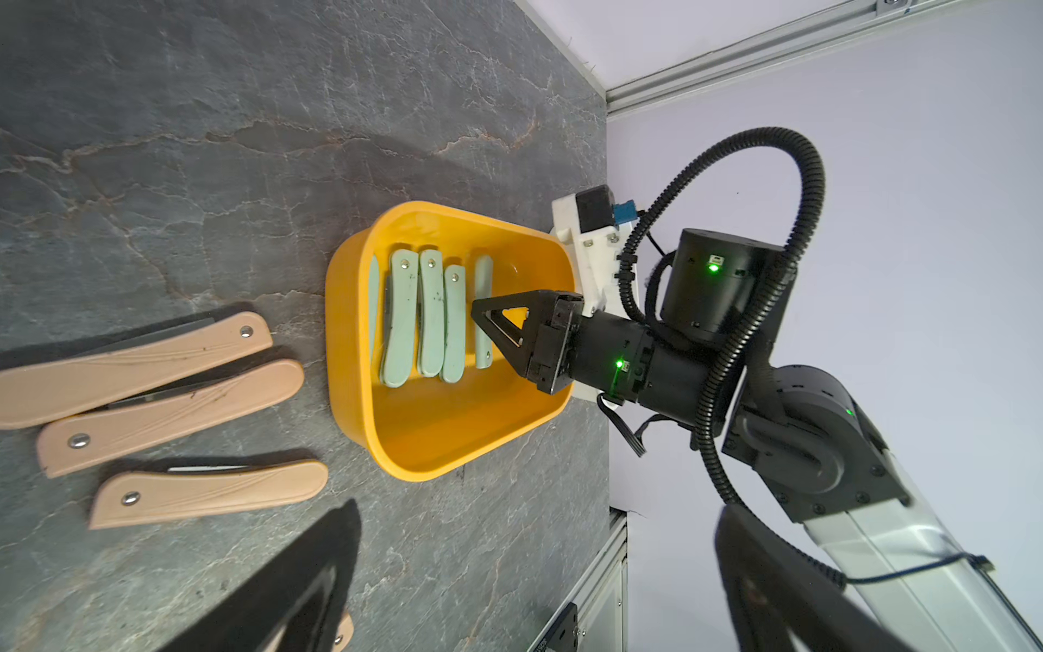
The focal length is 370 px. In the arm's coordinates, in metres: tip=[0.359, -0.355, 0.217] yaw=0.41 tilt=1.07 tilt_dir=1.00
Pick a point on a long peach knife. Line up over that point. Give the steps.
Long peach knife: at (197, 408)
Going straight down, the gripper lands at: (233, 430)
Error right in the picture ~ -0.018 m
Error up in the picture ~ 0.014 m
Picture right, in the arm's axes = (cos(yaw), sin(yaw)) = (cos(0.41), sin(0.41)) = (0.917, 0.399)
Picture up, in the arm's axes = (-sin(yaw), cos(yaw)) = (-0.399, 0.917)
Move = error right * picture right + error up * picture up = -0.018 * (0.917, 0.399) + 0.014 * (-0.399, 0.917) = (-0.022, 0.006) m
Target = tip + move = (0.359, -0.355) + (-0.022, 0.006) = (0.337, -0.349) m
Length of the move = sqrt((-0.022)**2 + 0.006**2) = 0.023 m
Already lined up (within 0.02 m)? 0.023 >= 0.02, so no
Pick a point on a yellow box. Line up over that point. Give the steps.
Yellow box: at (425, 426)
Going straight down, the gripper lands at: (233, 430)
Error right in the picture ~ 0.118 m
Error up in the picture ~ -0.019 m
Picture right, in the arm's axes = (cos(yaw), sin(yaw)) = (cos(0.41), sin(0.41)) = (0.917, 0.399)
Picture up, in the arm's axes = (-sin(yaw), cos(yaw)) = (-0.399, 0.917)
Move = error right * picture right + error up * picture up = 0.118 * (0.917, 0.399) + (-0.019) * (-0.399, 0.917) = (0.116, 0.030) m
Target = tip + move = (0.359, -0.355) + (0.116, 0.030) = (0.475, -0.325) m
Length of the move = sqrt(0.116**2 + 0.030**2) = 0.120 m
Already lined up (within 0.02 m)? 0.120 >= 0.02, so no
